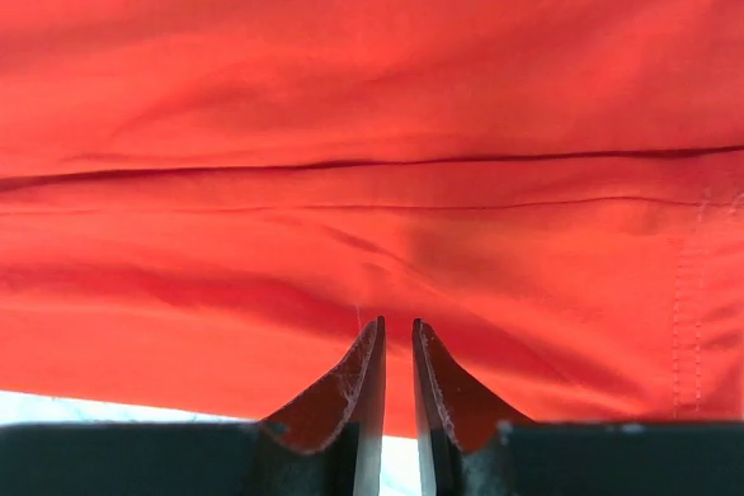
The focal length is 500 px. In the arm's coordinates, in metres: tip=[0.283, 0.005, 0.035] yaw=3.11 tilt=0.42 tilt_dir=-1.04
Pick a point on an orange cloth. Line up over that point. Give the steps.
Orange cloth: pixel (540, 157)
Spot straight below the gripper: (411, 299)
Gap right in the image ~ 0.035 m
Gap up in the image ~ 0.048 m
Image right, in the arm's axes = (cos(yaw), sin(yaw)) = (cos(3.11), sin(3.11)) = (-1.000, 0.032)
Image up, in the arm's axes = (-sin(yaw), cos(yaw)) = (-0.032, -1.000)
Move = gap right * image right + gap up * image up = 0.035 * (-1.000, 0.032) + 0.048 * (-0.032, -1.000) = (-0.037, -0.047) m
New position = tip + move = (0.283, 0.005) + (-0.037, -0.047) = (0.246, -0.042) m
Distance to move = sqrt((-0.037)**2 + (-0.047)**2) = 0.060 m
Lined up already (within 0.02 m)? 0.060 >= 0.02, so no
